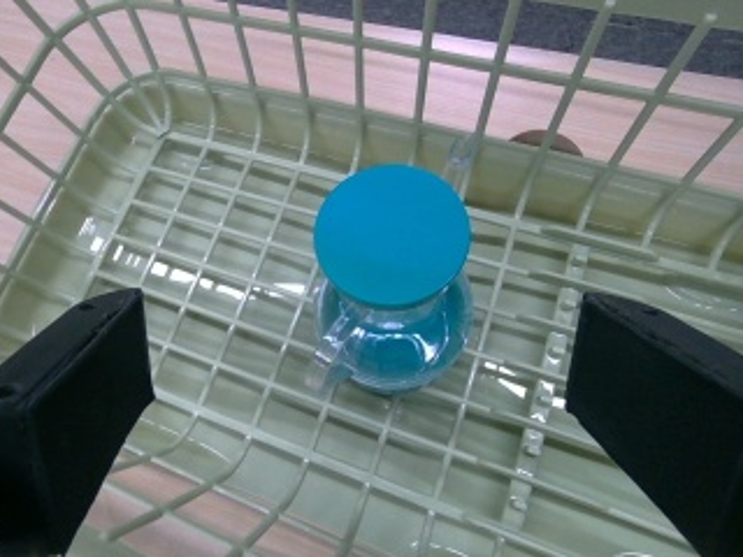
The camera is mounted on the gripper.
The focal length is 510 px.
| real distance the blue lid located at (391,226) to the pale green plastic basket located at (94,152) | 9 inches. |
| nearest pick (the blue lid located at (391,226), the jug located at (419,333)) | The blue lid. |
